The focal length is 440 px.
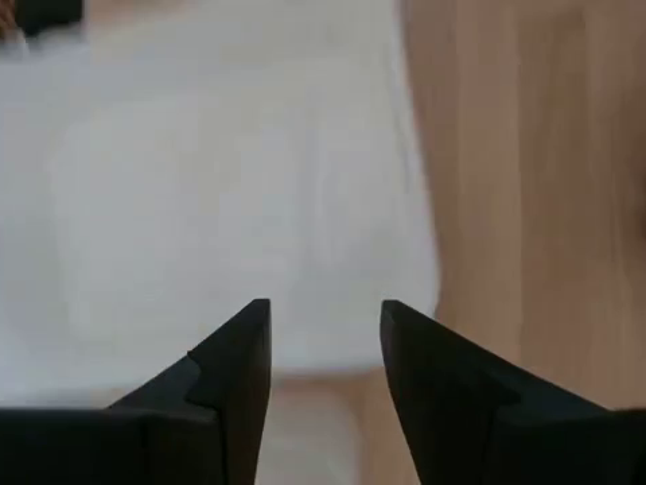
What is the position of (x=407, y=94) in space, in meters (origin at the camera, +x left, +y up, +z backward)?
(-0.071, 0.126, -0.379)

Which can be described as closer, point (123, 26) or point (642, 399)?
point (642, 399)

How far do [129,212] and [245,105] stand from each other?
0.499 ft

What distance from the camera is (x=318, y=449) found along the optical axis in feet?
1.28

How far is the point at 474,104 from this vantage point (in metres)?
0.37

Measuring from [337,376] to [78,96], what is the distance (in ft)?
1.22

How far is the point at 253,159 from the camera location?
397 millimetres

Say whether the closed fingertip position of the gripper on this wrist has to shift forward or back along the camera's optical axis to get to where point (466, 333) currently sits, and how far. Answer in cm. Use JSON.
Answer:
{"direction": "forward", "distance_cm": 26.0}

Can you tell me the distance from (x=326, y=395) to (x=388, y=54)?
11.95 inches

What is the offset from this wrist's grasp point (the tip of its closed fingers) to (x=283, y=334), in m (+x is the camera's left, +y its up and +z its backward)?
(0.038, -0.064, -0.284)

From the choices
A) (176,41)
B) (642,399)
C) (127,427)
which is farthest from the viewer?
(176,41)

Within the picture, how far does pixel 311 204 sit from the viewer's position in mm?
390

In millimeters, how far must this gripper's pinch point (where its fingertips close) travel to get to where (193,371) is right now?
47

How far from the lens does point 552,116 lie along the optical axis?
1.181 feet

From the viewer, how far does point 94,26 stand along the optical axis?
0.42 metres

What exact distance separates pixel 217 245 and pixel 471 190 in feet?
0.74

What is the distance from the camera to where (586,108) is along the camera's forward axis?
356 mm

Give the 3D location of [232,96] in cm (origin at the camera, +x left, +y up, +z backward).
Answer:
(8.5, 13.6, -40.0)

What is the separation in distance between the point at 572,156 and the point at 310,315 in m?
0.25

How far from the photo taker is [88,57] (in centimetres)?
41.9

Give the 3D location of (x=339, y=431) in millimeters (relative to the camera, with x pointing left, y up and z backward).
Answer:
(-14, -168, -387)

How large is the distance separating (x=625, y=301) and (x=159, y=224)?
0.40 meters

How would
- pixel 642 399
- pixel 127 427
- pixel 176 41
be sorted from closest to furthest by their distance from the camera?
pixel 127 427, pixel 642 399, pixel 176 41

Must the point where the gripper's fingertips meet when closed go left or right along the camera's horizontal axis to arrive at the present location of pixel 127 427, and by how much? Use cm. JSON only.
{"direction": "left", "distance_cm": 1.7}

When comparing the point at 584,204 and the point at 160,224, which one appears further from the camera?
the point at 160,224

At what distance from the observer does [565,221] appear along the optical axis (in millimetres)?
358
